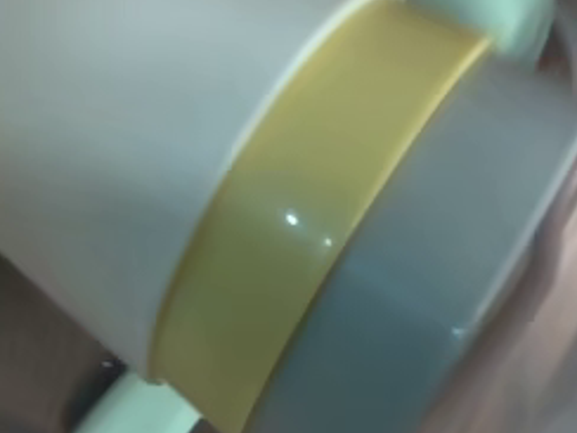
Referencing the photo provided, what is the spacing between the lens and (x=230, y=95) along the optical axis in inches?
4.01

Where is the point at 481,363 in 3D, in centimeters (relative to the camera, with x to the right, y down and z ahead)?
(4.7, 3.6, 18.4)

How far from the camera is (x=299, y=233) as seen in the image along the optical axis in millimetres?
97

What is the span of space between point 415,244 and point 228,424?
3.9 centimetres

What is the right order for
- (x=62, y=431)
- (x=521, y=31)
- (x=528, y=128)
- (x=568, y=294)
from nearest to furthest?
(x=528, y=128) → (x=521, y=31) → (x=568, y=294) → (x=62, y=431)

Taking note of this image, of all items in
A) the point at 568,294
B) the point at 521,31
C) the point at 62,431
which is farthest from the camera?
the point at 62,431

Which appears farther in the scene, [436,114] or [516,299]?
[516,299]

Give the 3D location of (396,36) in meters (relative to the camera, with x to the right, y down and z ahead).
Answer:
(0.015, -0.025, 0.105)

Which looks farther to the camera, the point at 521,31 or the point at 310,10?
the point at 521,31

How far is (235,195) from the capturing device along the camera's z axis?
10.0cm

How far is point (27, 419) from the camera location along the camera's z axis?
200 millimetres

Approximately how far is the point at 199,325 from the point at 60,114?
3.6cm

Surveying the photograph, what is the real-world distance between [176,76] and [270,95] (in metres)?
0.014

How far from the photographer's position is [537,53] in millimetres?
163

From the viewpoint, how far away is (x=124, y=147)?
0.347ft

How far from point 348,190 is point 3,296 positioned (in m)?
0.126

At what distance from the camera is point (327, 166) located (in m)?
0.097

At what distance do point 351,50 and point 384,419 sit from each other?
0.049 metres

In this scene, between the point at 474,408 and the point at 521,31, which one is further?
the point at 474,408

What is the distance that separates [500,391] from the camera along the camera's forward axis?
186 mm

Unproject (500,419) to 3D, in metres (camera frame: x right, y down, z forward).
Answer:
(0.052, 0.050, 0.188)

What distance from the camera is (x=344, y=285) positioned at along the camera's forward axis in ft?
0.316

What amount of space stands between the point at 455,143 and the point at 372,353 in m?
0.029
